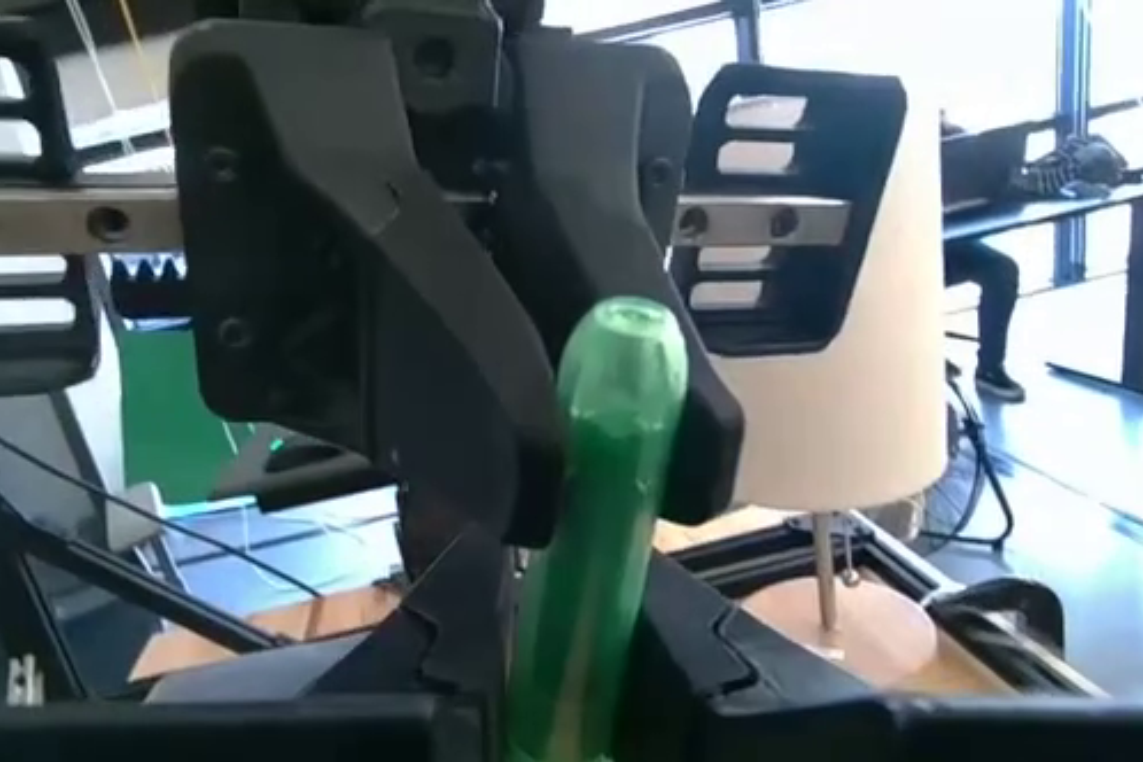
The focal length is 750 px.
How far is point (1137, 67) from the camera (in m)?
3.10
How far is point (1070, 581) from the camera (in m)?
1.91
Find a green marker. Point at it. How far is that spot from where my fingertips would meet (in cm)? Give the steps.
Where the fingertips would meet: pixel (551, 542), depth ≈ 10.9 cm
Green marker: pixel (625, 363), depth ≈ 6.1 cm
Forward = object depth − fingertip depth = 6.1 − 10.9 = -4.8 cm
Right of the fingertips ≈ 0.2 cm
Down from the fingertips ≈ -2.3 cm
Distance = √(forward² + right² + down²) = √((-4.8)² + 0.2² + (-2.3)²) = 5.3 cm
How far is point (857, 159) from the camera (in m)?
0.14
